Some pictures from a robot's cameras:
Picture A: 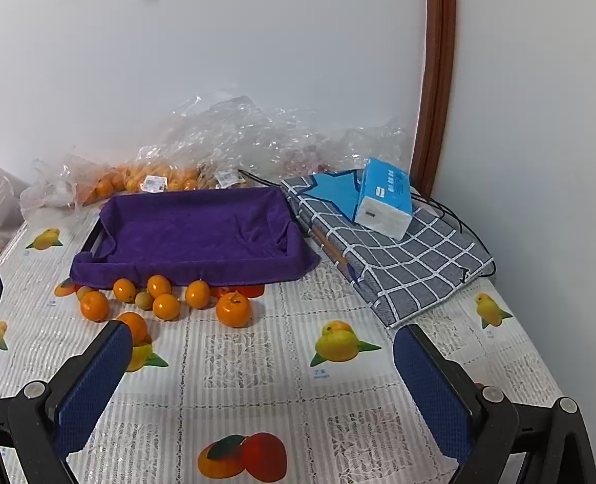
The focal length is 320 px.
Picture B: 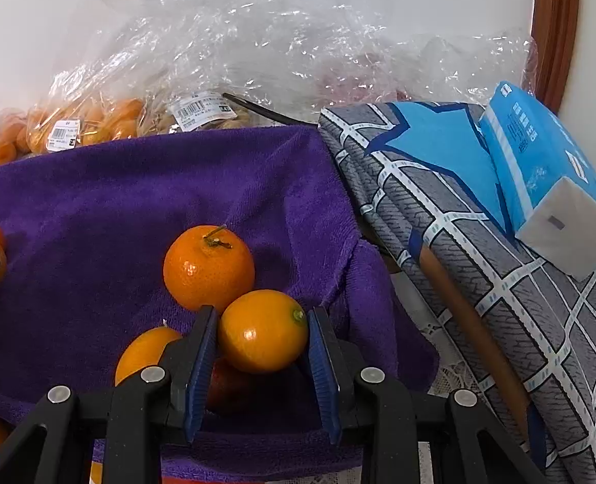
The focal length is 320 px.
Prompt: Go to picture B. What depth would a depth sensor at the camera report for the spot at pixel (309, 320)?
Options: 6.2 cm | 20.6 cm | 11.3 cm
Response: 11.3 cm

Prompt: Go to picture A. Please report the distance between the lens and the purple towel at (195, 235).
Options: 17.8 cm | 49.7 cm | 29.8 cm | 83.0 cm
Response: 49.7 cm

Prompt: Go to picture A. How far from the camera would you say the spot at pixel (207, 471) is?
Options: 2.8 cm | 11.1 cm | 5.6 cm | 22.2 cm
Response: 22.2 cm

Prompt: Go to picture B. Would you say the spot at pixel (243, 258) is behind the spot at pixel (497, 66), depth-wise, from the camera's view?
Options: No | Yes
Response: No

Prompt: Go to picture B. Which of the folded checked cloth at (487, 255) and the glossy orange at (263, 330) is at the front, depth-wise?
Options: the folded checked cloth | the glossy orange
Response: the glossy orange

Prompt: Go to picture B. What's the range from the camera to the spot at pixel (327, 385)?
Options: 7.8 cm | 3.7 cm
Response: 7.8 cm

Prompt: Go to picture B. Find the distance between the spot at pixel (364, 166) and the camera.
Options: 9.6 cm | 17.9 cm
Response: 17.9 cm

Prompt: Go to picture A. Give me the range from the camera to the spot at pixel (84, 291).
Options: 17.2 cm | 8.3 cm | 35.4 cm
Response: 35.4 cm

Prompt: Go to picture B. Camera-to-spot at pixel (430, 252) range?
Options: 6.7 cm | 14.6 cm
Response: 14.6 cm

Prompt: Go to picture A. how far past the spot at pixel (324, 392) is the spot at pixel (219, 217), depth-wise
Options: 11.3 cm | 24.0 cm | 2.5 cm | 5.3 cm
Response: 24.0 cm

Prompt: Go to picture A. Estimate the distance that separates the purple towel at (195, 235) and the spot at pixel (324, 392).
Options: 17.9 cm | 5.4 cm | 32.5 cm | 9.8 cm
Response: 32.5 cm

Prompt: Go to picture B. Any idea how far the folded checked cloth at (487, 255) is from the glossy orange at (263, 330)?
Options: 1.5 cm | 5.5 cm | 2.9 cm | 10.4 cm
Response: 10.4 cm

